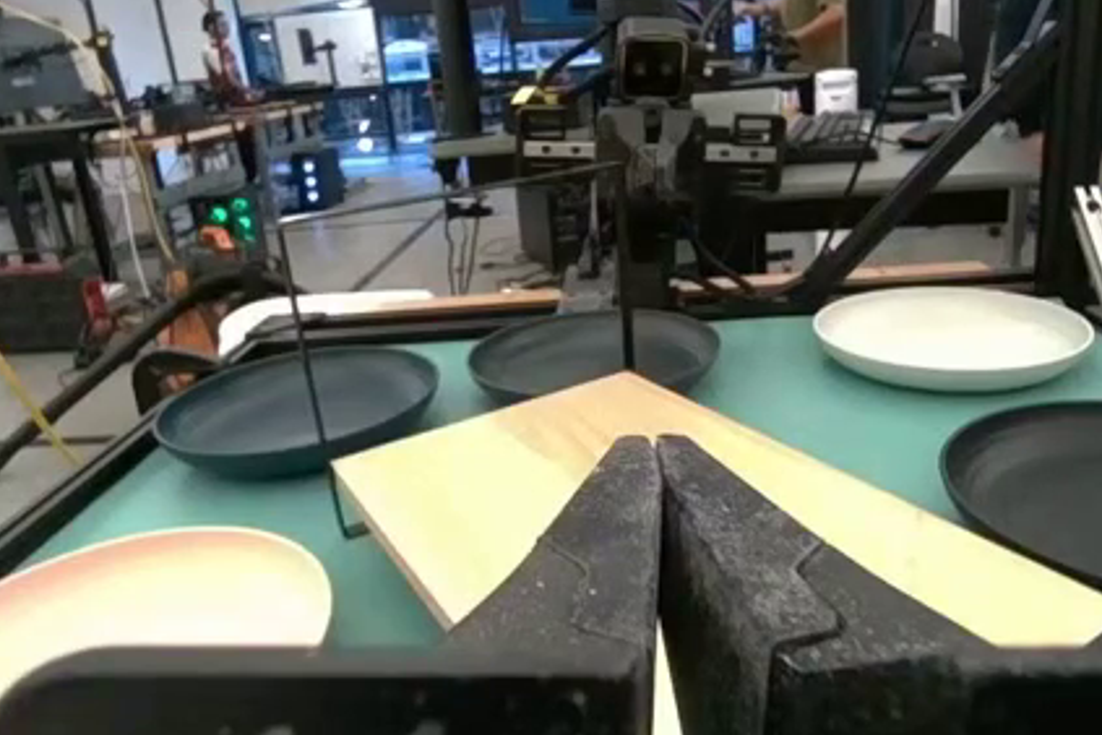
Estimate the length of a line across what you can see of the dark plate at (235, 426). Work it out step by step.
True size ≈ 18.8 cm
Edge pixels: (162, 443), (437, 381)
Apparent size = √((437 - 162)² + (443 - 381)²) = 282 px
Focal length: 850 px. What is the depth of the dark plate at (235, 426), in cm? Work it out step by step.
Depth = focal length · true size / apparent size = 850 · 18.8 / 282 = 56.7 cm
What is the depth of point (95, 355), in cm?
359.9
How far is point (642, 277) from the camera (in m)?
0.757
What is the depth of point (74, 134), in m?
3.628
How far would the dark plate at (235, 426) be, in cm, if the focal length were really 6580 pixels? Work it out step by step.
Depth = focal length · true size / apparent size = 6580 · 18.8 / 282 = 438.7 cm
